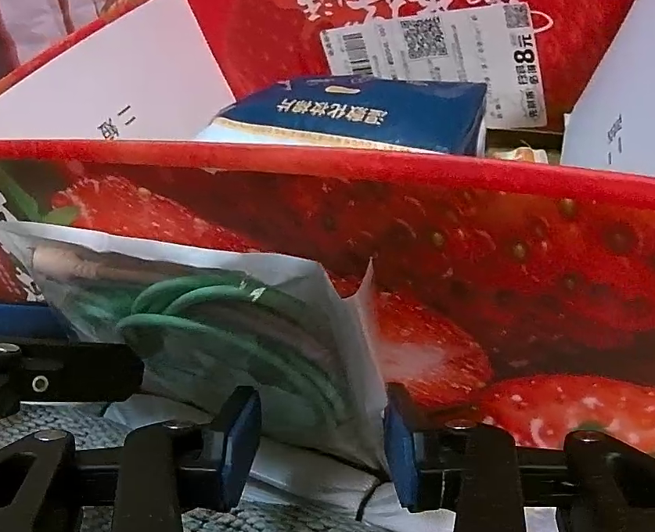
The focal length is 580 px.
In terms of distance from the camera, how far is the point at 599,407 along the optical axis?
14.2cm

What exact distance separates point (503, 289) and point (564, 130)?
0.713 ft

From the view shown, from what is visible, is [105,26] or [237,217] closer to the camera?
[237,217]

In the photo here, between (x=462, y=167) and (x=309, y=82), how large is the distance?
0.211m

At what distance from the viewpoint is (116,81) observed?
313mm

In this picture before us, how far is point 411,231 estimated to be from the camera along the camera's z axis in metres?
0.128

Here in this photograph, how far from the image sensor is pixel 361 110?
27.2 centimetres

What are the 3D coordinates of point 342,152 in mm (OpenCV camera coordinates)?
(3, -25, 125)

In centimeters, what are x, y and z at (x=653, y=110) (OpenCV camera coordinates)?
(11.4, -5.4, 17.6)

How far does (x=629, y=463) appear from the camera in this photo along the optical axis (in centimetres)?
7.8

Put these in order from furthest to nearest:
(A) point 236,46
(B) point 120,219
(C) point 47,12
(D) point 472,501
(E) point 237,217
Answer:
(C) point 47,12, (A) point 236,46, (B) point 120,219, (E) point 237,217, (D) point 472,501

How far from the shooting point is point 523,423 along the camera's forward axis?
159 millimetres

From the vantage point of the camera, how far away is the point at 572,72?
0.295m

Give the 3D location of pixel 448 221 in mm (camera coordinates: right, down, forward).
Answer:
(26, -9, 122)

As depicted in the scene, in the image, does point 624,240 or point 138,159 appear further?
point 138,159

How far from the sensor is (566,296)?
0.122m

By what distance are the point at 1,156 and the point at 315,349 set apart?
5.03 inches

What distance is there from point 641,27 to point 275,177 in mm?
202

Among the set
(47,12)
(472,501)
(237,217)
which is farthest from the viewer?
(47,12)

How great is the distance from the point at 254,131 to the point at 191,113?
104 mm

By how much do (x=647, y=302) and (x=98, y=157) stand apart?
14.6cm

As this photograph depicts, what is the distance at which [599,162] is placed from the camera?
0.713 feet

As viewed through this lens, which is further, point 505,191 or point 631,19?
point 631,19
